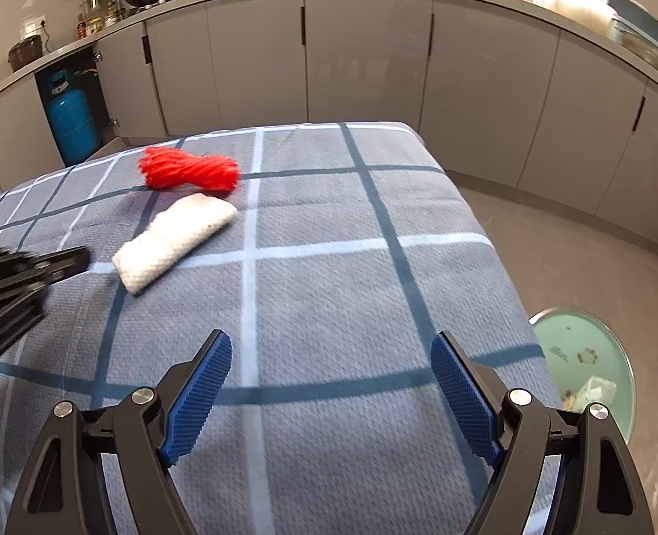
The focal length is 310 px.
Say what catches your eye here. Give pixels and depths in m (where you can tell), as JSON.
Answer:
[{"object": "blue gas cylinder", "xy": [72, 118]}, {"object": "pale green round bin", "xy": [588, 366]}, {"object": "blue-grey checked cloth", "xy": [329, 236], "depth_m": 0.231}]

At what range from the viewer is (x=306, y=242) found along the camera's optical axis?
227mm

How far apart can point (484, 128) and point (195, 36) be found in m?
1.194

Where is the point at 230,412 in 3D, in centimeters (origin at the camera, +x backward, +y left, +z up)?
(-14.4, 5.2, -7.7)

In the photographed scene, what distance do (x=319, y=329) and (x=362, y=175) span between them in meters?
0.167

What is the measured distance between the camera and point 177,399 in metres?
0.073

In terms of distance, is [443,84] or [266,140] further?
[443,84]

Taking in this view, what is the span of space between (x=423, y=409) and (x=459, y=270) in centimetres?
10.5

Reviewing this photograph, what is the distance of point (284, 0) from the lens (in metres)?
0.749

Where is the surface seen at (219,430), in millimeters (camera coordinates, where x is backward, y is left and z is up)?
(-138, 57, -85)

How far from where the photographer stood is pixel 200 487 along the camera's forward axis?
114mm

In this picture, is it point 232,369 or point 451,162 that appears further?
point 451,162

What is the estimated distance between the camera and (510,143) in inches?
35.13

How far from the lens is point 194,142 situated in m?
0.332

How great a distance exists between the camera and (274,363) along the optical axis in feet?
0.540

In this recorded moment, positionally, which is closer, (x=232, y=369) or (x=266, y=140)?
(x=232, y=369)

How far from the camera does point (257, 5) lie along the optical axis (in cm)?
77.8

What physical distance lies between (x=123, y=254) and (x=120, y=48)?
1614 mm
